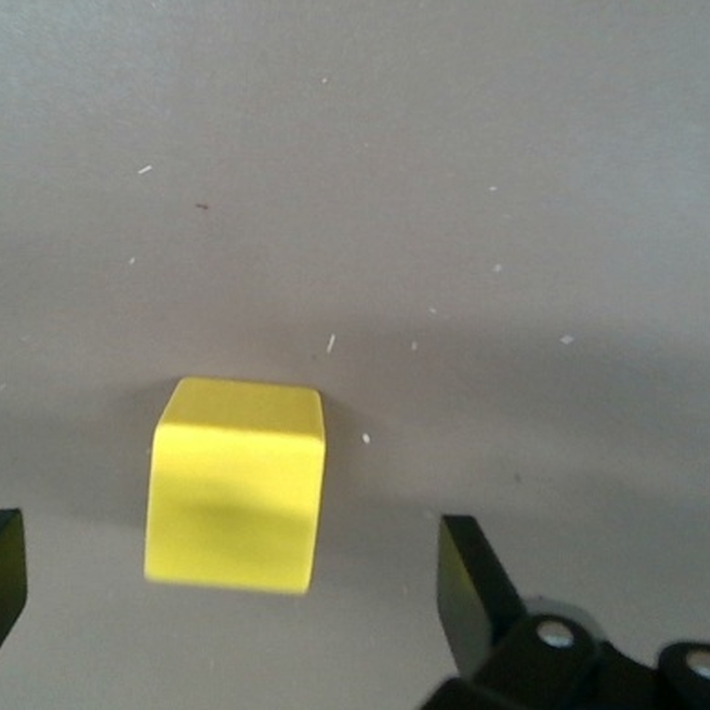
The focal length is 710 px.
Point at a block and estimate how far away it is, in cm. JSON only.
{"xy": [237, 454], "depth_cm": 20.4}
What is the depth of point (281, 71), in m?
0.231
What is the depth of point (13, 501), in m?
0.257
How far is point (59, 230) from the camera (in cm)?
24.1
